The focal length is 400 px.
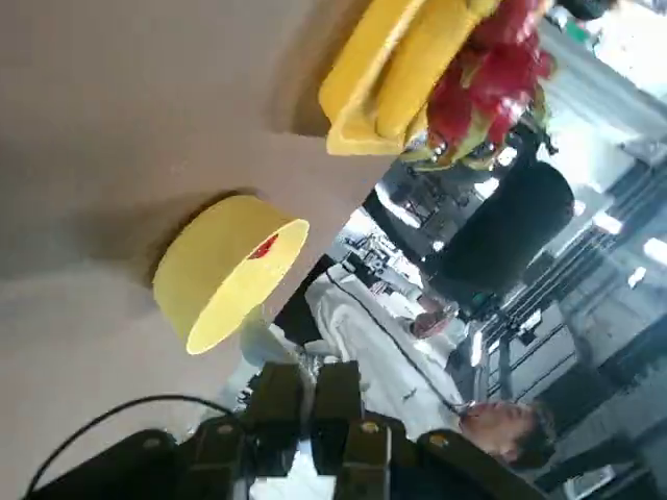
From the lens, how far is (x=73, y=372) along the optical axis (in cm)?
26.1

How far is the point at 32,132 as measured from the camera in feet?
0.421

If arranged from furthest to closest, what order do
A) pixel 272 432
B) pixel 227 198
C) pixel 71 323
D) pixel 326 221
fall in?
pixel 326 221 → pixel 227 198 → pixel 71 323 → pixel 272 432

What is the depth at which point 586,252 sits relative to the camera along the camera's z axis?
579.5 cm

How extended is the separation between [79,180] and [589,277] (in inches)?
266.84

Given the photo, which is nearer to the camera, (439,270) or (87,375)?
(87,375)

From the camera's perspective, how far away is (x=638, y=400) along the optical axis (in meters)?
3.680

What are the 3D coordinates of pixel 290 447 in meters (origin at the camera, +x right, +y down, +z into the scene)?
(-0.013, 0.053, 0.110)

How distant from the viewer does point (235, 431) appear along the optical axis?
3.91 inches

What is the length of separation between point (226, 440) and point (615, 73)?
21.226 feet

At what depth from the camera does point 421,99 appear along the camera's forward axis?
0.322m

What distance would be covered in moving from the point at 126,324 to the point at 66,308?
0.072 meters

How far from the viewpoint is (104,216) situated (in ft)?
0.602

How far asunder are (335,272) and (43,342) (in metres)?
1.161

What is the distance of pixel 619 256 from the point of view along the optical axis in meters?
5.633

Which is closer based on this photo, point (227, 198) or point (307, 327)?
point (227, 198)

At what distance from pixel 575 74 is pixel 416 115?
6.039 metres

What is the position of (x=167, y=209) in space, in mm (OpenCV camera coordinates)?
(-93, -24, 221)

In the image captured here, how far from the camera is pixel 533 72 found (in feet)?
1.100

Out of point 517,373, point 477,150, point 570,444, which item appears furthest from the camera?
point 517,373

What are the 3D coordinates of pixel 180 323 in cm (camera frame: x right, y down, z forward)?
(-9.3, 4.1, 23.9)

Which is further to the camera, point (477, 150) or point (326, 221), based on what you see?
point (326, 221)

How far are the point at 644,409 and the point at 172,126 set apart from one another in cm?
460.8
